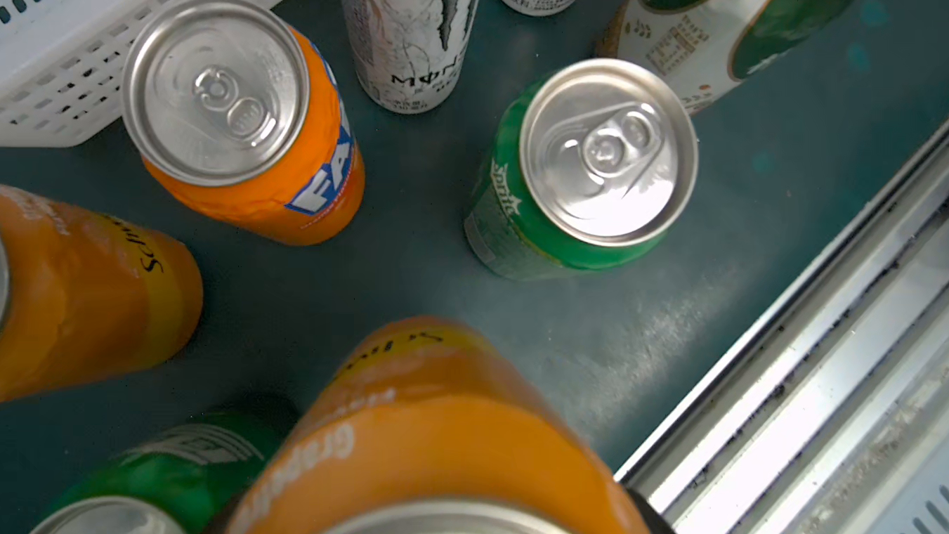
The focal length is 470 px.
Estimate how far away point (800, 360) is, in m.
0.253
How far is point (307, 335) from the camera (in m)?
0.241
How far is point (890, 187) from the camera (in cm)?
26.2
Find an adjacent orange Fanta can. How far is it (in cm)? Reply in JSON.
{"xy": [235, 114], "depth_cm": 13.6}
